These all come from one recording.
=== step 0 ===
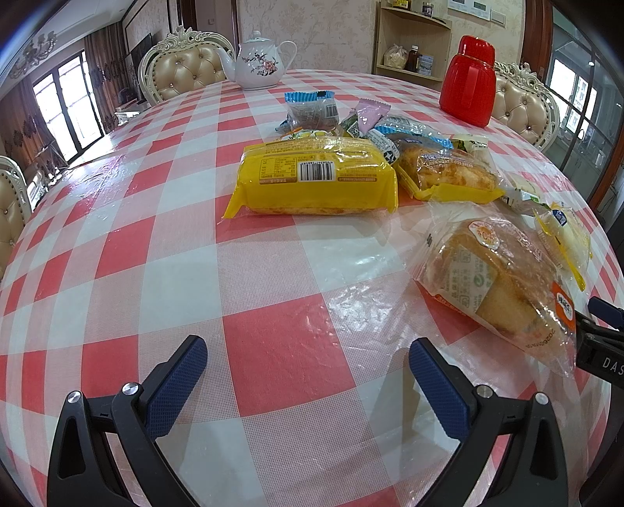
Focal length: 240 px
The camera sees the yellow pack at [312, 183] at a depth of 14.6 cm.
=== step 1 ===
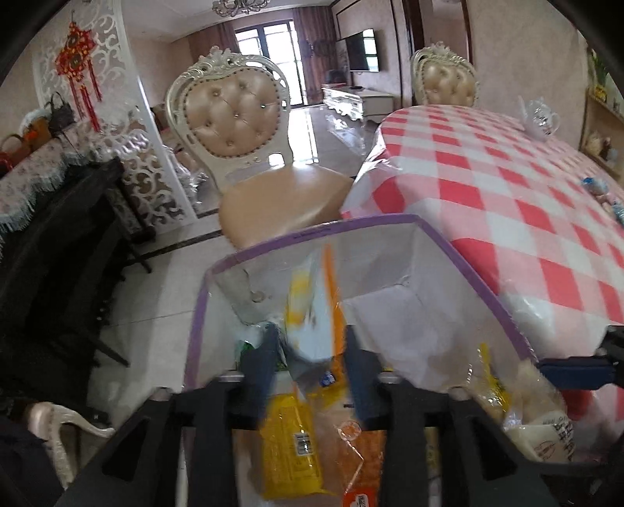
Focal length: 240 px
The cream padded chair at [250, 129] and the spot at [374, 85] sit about 313.2 cm from each other.
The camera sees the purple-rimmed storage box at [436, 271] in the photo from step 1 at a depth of 22.0 cm.
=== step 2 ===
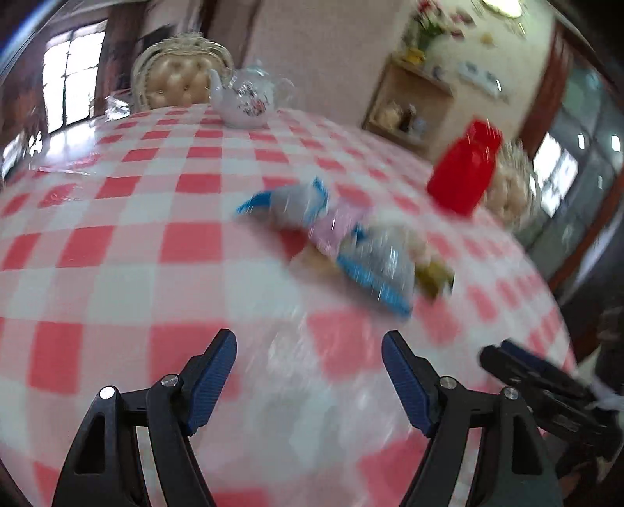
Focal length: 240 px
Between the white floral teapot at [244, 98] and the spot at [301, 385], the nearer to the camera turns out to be the spot at [301, 385].
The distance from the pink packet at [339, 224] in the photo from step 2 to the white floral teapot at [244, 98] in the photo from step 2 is 42.8 cm.
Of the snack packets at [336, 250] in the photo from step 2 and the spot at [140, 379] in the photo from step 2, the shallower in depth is the spot at [140, 379] in the photo from step 2.
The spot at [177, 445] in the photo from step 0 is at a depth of 8.1 cm.
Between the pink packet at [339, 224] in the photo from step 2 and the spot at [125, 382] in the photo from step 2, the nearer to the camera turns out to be the spot at [125, 382] in the photo from step 2.
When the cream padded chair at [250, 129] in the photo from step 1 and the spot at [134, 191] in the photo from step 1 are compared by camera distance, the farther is the spot at [134, 191] in the photo from step 1.
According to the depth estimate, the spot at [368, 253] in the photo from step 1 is 25.8 cm from the camera.
